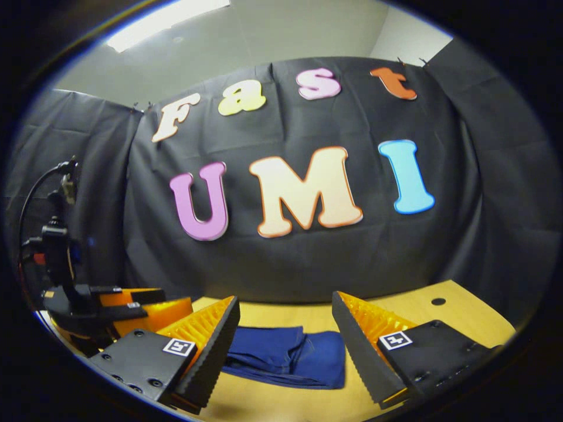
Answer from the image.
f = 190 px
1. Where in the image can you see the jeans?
(290, 356)
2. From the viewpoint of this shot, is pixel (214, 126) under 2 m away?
yes
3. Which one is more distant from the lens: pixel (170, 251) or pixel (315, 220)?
pixel (170, 251)
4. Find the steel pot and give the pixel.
not in frame
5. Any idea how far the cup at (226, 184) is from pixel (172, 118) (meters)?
no cup in view
